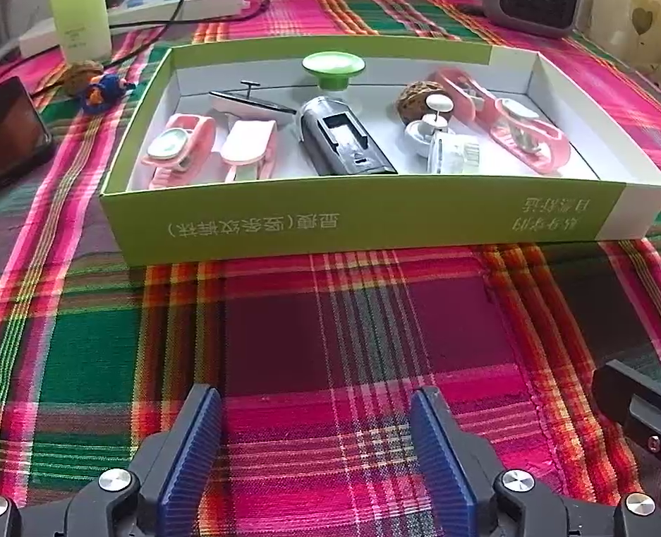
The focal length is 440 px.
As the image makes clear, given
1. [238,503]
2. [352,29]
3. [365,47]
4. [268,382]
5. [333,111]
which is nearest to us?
[238,503]

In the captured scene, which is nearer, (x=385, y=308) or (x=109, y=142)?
(x=385, y=308)

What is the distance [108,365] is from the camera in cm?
12.9

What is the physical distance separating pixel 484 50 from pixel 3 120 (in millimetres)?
326

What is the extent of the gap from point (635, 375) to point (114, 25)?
472 mm

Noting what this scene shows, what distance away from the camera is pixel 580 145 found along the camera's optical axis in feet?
0.73

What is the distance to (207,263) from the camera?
15.8 centimetres

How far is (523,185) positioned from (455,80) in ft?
0.43

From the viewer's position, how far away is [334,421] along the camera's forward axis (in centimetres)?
12.2

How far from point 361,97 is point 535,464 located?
0.21 m

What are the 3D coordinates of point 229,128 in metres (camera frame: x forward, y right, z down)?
(0.220, -0.053, -0.076)

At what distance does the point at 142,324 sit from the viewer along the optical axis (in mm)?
140

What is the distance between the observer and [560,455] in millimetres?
113

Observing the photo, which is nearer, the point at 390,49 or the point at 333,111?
the point at 333,111

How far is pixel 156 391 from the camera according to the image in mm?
125

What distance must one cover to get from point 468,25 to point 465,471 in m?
0.46

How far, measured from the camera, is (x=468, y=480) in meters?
0.07

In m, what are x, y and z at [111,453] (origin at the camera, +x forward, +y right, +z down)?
(0.110, -0.066, 0.055)

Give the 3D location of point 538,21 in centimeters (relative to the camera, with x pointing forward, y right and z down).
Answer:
(38.9, 23.4, -27.7)

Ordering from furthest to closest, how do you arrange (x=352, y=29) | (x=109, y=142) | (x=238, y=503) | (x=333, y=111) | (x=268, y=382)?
(x=352, y=29) > (x=109, y=142) > (x=333, y=111) > (x=268, y=382) > (x=238, y=503)

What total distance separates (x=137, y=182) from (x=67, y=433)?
104 millimetres

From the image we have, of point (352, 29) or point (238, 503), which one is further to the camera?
point (352, 29)

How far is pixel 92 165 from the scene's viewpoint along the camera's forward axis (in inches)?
8.03
